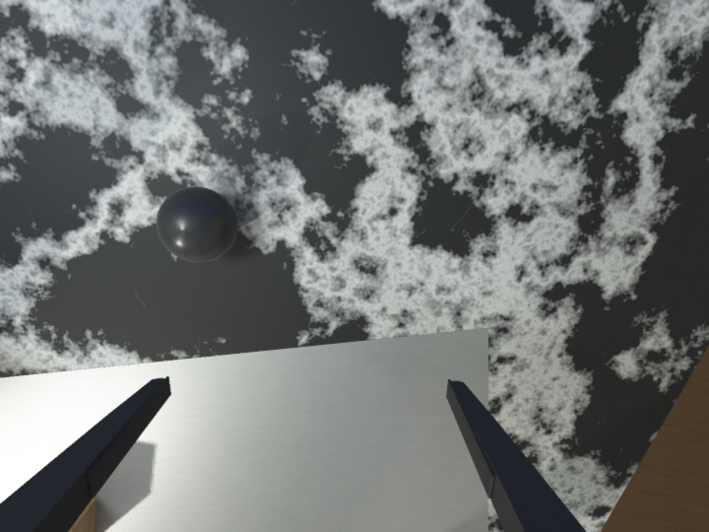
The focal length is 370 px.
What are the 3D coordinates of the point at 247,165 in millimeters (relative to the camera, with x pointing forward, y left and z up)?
(207, 60, 57)

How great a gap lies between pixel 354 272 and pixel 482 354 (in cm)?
10.2

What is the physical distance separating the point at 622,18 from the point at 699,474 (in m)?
1.736

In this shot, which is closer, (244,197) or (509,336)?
(244,197)

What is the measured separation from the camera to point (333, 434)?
0.259 m

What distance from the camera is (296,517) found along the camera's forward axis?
0.917ft

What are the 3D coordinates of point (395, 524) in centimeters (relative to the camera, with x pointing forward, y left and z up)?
(28.4, -3.1, -19.9)

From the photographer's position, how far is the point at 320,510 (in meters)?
0.278

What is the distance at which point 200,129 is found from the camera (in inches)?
7.93

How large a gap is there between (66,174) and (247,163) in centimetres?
10.1

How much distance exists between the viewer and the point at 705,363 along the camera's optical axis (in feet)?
3.780

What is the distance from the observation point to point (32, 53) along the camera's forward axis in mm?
189

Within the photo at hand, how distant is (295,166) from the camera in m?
0.208

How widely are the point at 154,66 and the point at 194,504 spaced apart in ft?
0.961

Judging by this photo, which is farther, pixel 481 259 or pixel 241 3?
pixel 481 259

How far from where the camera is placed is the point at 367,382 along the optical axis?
0.814 ft

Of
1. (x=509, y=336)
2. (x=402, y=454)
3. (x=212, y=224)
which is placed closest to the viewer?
(x=212, y=224)

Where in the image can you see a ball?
[197, 224]
